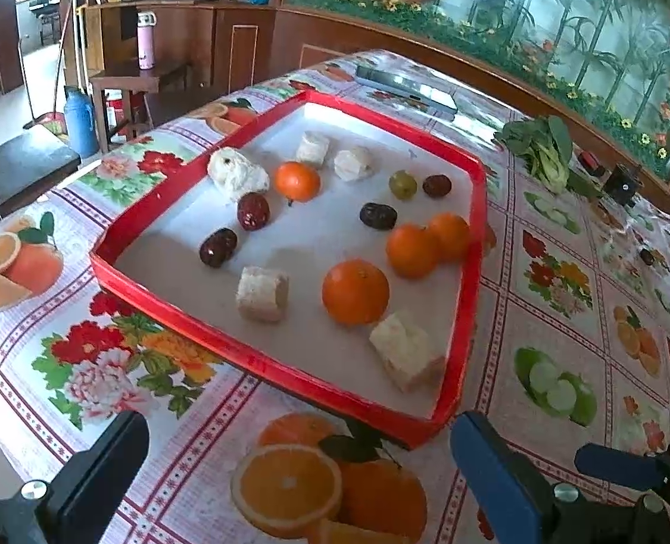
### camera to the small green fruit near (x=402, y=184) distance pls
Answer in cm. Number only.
29.4

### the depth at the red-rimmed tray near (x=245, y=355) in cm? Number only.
15.3

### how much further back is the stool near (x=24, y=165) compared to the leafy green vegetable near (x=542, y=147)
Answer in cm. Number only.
21.1

